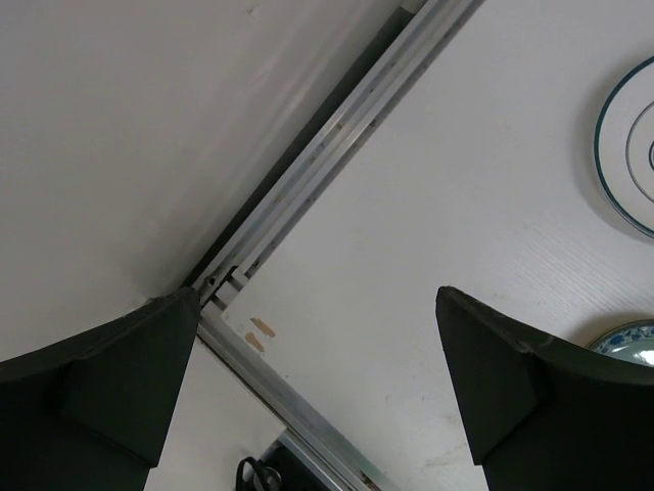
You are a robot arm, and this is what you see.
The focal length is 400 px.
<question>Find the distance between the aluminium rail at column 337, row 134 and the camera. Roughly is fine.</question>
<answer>43 centimeters.</answer>
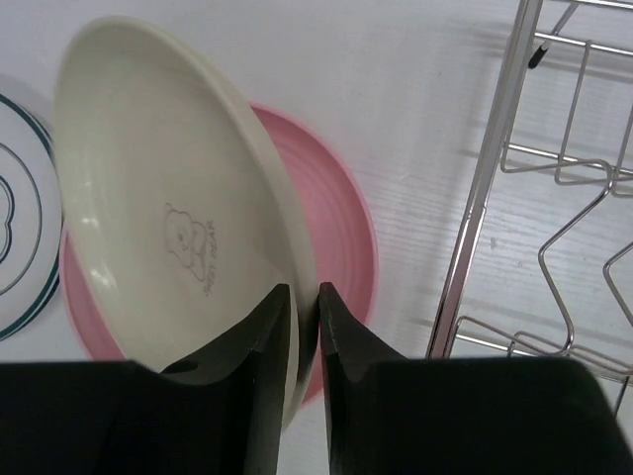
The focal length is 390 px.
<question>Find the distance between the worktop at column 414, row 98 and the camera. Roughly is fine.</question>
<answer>24 centimeters.</answer>
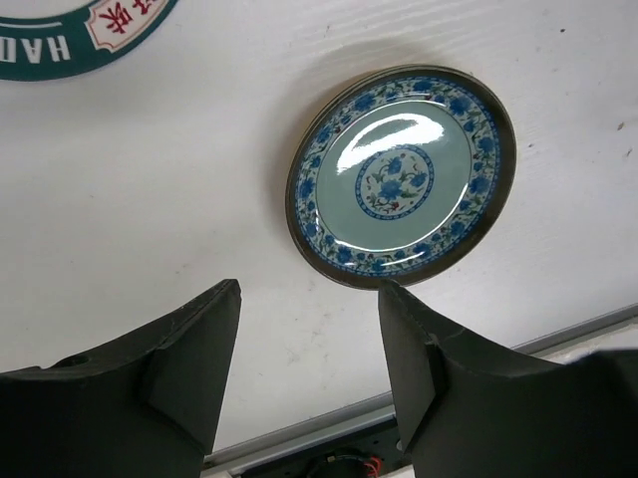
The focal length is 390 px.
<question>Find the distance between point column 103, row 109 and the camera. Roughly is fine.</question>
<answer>20 centimeters.</answer>
